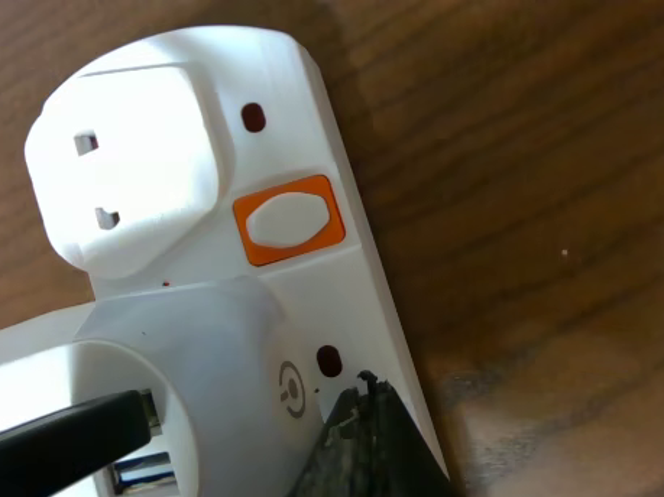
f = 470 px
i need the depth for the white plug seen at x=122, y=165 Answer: roughly 0.103 m
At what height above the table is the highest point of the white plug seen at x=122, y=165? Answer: roughly 0.029 m
